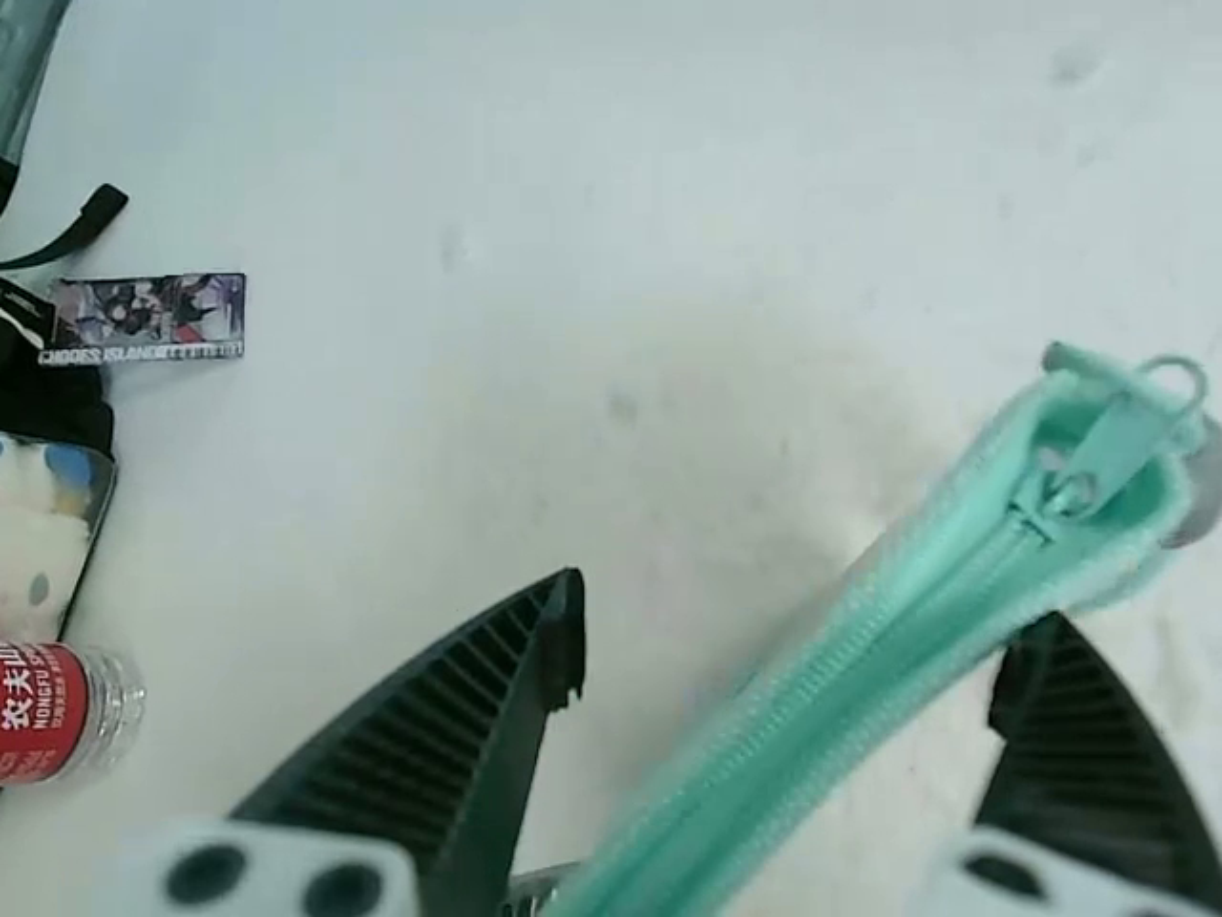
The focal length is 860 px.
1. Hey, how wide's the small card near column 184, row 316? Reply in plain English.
About 4.6 centimeters across.
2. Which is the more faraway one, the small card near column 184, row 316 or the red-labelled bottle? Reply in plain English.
Looks like the small card.
